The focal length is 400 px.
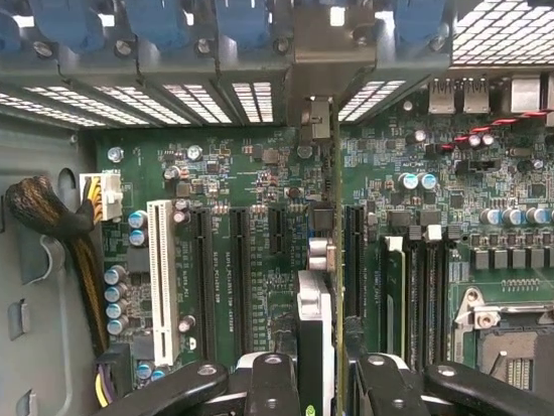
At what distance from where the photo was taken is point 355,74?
0.112 metres

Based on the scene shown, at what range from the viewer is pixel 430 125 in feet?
0.687

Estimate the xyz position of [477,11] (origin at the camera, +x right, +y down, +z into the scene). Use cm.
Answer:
(6.1, -5.9, 11.7)

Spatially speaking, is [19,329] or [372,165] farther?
[372,165]

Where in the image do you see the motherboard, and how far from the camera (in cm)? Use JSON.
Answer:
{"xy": [245, 178], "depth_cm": 21.4}

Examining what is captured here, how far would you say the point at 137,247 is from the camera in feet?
0.697

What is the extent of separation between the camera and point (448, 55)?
10.4cm

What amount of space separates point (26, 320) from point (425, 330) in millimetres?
193

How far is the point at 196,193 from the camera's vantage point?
0.214 metres

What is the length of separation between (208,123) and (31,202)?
0.285 feet

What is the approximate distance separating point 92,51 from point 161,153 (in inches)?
4.41

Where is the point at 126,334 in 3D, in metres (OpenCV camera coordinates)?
(-0.082, 0.069, 0.218)

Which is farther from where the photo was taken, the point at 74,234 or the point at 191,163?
the point at 191,163

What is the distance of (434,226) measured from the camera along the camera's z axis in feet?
0.647

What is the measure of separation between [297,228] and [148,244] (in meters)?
0.080

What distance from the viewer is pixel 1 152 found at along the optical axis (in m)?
0.153

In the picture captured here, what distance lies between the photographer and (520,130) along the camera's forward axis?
211 millimetres

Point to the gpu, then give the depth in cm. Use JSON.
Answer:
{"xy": [314, 340], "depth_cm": 13.0}
